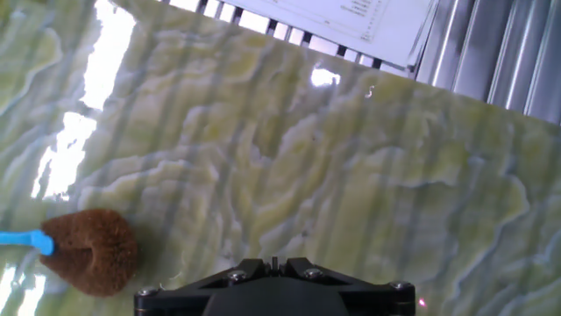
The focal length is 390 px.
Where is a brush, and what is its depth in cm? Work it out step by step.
Position in the image: (84, 241)
Edge pixels: (56, 272), (92, 210)
Apparent size = sqrt((92 - 56)^2 + (272 - 210)^2) = 72 px
Real size: about 6.7 cm
Distance = focal length * real size / apparent size = 390 * 6.7 / 72 = 36.3 cm
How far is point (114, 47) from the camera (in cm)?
42.9
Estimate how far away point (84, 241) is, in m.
0.368
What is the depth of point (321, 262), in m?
0.401
